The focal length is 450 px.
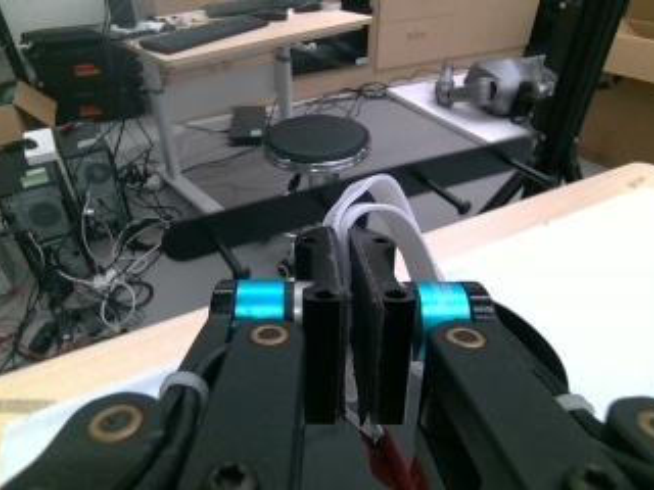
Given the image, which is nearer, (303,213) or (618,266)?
(303,213)

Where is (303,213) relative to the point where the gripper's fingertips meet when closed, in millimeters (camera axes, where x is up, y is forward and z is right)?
(25, 129, -15)

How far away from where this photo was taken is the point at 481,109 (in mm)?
2545

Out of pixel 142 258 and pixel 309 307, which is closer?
pixel 309 307

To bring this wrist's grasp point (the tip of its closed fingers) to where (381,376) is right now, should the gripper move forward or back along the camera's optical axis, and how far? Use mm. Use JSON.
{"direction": "back", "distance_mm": 31}

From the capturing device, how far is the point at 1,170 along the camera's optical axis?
1.279m

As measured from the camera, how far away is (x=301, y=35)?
1.428 meters

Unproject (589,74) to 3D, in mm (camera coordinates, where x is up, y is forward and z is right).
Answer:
(484, 1299, 742)

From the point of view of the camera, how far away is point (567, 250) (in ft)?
1.701

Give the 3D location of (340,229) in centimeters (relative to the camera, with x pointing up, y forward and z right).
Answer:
(0.4, 11.7, 0.3)

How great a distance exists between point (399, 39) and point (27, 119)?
7.319 ft

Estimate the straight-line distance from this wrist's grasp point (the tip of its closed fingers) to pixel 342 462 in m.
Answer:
0.252

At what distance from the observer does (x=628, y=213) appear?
581mm

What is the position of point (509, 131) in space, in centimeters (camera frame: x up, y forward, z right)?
(57.6, 230.9, 92.4)

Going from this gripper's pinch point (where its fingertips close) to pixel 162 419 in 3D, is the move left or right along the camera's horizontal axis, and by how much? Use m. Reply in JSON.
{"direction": "left", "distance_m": 0.023}

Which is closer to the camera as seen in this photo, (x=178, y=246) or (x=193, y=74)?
(x=178, y=246)

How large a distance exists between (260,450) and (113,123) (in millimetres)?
2847

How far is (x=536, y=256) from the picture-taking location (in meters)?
0.509

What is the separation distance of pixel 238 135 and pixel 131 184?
2.126 feet

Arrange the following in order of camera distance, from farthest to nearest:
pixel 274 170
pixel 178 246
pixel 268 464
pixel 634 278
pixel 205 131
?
pixel 205 131 → pixel 274 170 → pixel 634 278 → pixel 178 246 → pixel 268 464

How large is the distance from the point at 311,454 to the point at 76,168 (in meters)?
1.429

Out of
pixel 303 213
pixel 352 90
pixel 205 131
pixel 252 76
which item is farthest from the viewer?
pixel 352 90

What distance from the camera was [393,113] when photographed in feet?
8.653

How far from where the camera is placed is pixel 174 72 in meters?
1.683

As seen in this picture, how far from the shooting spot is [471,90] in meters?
2.433

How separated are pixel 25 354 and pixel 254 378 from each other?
1.430m

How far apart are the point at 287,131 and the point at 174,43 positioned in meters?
0.412
